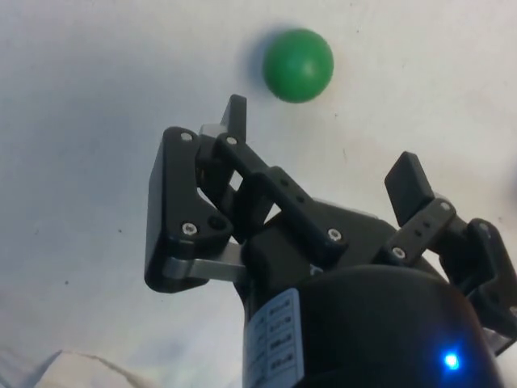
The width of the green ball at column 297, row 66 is 0.042 meters.
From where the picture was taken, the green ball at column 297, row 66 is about 0.286 meters away.
